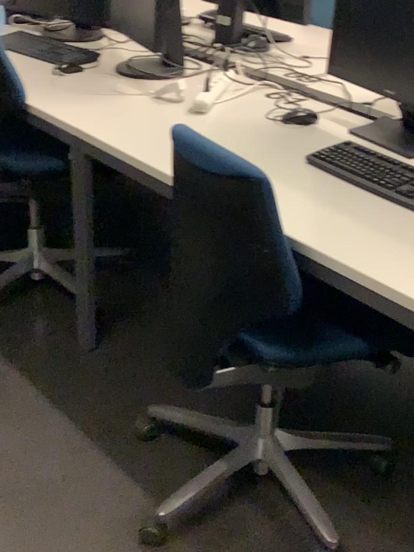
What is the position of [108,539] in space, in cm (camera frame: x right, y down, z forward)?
(-22, 60, 200)

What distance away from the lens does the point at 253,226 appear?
1.64m

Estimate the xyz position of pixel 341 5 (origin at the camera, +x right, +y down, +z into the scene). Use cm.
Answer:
(38, -76, 235)

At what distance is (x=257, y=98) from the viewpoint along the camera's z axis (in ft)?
8.85

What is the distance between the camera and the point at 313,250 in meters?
1.74

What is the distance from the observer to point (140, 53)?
10.3ft

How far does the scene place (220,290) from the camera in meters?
1.75

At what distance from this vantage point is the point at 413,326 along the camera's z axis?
172cm

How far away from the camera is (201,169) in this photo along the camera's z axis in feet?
5.42

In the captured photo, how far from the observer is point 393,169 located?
2.15m

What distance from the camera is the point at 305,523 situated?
6.43ft

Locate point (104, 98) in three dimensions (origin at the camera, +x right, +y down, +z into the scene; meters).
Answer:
(-0.32, -0.56, 2.66)

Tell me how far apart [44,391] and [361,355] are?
1004 millimetres

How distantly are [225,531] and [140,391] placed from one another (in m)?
0.60

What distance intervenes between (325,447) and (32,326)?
110cm
